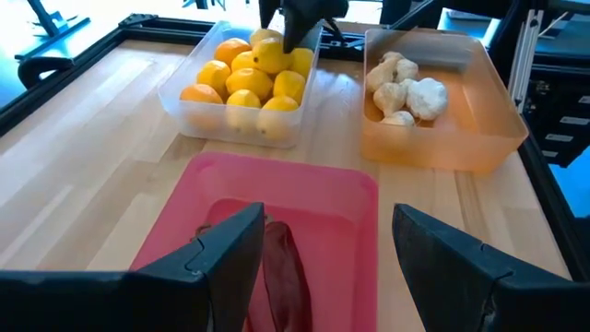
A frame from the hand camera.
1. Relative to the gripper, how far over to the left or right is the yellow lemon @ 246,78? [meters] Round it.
Left by 0.09 m
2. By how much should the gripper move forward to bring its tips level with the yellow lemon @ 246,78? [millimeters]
364 mm
